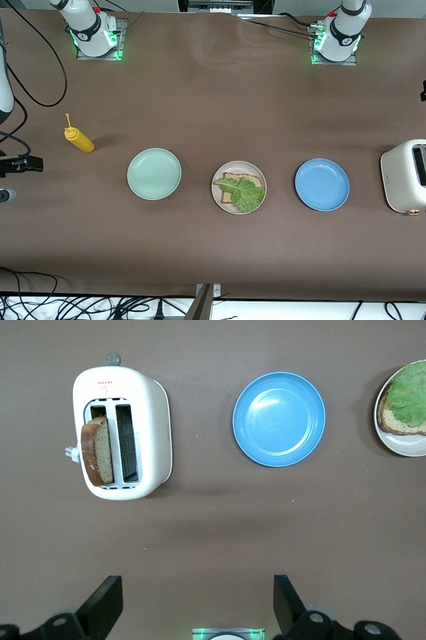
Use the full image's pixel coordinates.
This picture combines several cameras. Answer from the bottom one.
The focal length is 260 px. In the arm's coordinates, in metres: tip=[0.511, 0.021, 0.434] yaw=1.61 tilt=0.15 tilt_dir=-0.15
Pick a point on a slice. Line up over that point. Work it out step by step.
Slice: pixel (97, 450)
Spot straight below the gripper: (216, 464)
Offset right in the picture ≈ -0.172 m
Offset up in the picture ≈ 0.060 m
Picture right, in the arm's axes = (cos(yaw), sin(yaw)) = (cos(1.61), sin(1.61)) = (-0.039, 0.999)
Picture up, in the arm's axes = (-sin(yaw), cos(yaw)) = (-0.999, -0.039)
Move = offset right * picture right + offset up * picture up = -0.172 * (-0.039, 0.999) + 0.060 * (-0.999, -0.039) = (-0.053, -0.174) m
Target = tip + move = (0.511, 0.021) + (-0.053, -0.174) = (0.458, -0.153) m
Length of the move = sqrt((-0.053)^2 + (-0.174)^2) = 0.182 m
Already lined up (within 0.02 m)? 0.182 >= 0.02, so no
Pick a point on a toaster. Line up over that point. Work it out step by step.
Toaster: pixel (149, 427)
Spot straight below the gripper: (216, 464)
Offset right in the picture ≈ -0.104 m
Offset up in the picture ≈ 0.090 m
Picture right, in the arm's axes = (cos(yaw), sin(yaw)) = (cos(1.61), sin(1.61)) = (-0.039, 0.999)
Picture up, in the arm's axes = (-sin(yaw), cos(yaw)) = (-0.999, -0.039)
Move = offset right * picture right + offset up * picture up = -0.104 * (-0.039, 0.999) + 0.090 * (-0.999, -0.039) = (-0.086, -0.107) m
Target = tip + move = (0.511, 0.021) + (-0.086, -0.107) = (0.425, -0.086) m
Length of the move = sqrt((-0.086)^2 + (-0.107)^2) = 0.137 m
Already lined up (within 0.02 m)? 0.137 >= 0.02, so no
